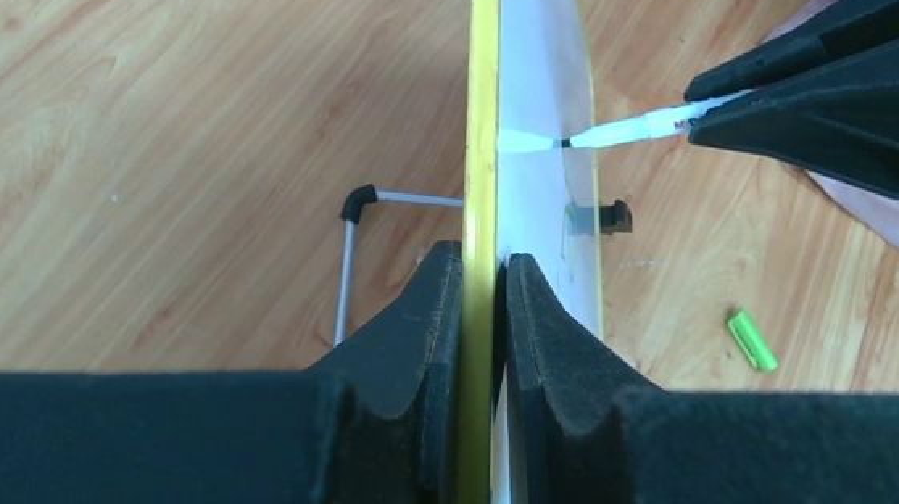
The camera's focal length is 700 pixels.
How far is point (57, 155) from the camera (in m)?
0.354
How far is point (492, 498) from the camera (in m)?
0.106
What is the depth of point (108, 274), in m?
0.343
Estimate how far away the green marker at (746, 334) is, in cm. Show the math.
Real size ≈ 4.1 cm
Opposite edges: (734, 314), (770, 371)
Apparent size = √((770 − 734)² + (371 − 314)²) = 67 px
Distance from the camera = focal length × real size ÷ apparent size = 700 × 4.1 ÷ 67 = 42.8 cm
